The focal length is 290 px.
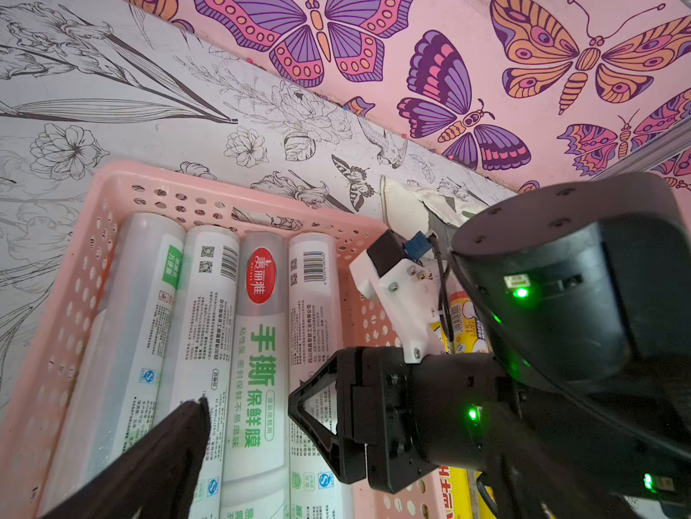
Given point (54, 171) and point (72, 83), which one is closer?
point (54, 171)

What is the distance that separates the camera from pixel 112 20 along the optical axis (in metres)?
0.366

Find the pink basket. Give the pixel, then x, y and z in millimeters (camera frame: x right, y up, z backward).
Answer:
(93,278), at (-173, -12, -199)

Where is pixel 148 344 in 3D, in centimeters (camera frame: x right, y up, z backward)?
(-13.7, -5.5, -20.3)

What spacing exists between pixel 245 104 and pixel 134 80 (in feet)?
0.417

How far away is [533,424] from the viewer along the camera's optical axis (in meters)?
0.114

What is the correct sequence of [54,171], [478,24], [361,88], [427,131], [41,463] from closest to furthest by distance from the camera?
[41,463] < [54,171] < [478,24] < [361,88] < [427,131]

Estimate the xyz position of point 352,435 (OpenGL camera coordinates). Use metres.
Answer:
(0.003, -0.086, -0.154)

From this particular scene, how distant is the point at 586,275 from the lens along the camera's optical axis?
0.282ft

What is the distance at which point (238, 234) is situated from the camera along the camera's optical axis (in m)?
0.280

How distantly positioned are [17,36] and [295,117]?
11.95 inches

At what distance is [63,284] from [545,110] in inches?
28.61

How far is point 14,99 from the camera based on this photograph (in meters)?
0.273

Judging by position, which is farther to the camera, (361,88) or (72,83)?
(361,88)

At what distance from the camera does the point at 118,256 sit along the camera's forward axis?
0.727 feet

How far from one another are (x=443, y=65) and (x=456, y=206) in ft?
0.734

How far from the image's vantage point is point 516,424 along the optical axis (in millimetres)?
84

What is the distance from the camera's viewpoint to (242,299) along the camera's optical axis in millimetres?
251
